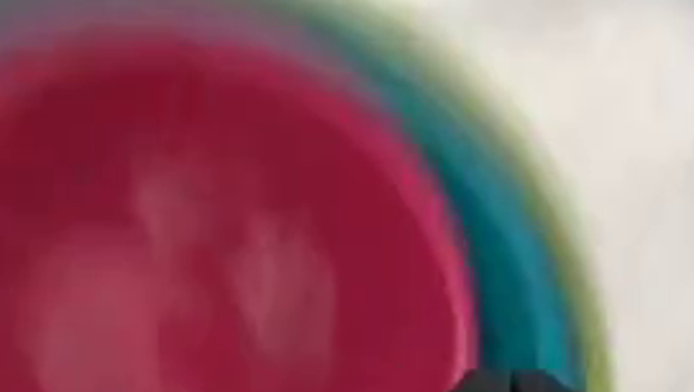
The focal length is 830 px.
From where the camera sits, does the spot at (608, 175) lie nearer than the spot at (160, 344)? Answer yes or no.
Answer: No.
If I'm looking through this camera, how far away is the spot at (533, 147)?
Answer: Its depth is about 28.7 cm.
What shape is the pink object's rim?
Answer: Its rim is round.
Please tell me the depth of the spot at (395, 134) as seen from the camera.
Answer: Maybe 19.3 cm.
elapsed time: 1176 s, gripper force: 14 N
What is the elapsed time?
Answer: 1176 s
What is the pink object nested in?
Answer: A teal bowl
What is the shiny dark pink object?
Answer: It looks like a bowl.
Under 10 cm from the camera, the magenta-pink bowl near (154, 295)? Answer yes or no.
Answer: No.
